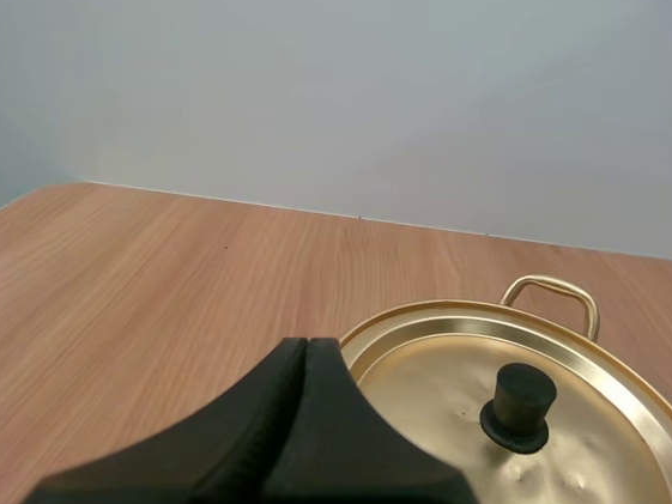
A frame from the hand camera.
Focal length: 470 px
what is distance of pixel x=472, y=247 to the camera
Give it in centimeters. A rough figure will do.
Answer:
About 47 cm.
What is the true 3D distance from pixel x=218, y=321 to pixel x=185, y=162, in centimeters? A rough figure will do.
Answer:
About 22 cm.
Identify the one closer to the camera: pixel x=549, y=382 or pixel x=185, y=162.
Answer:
Pixel x=549, y=382.
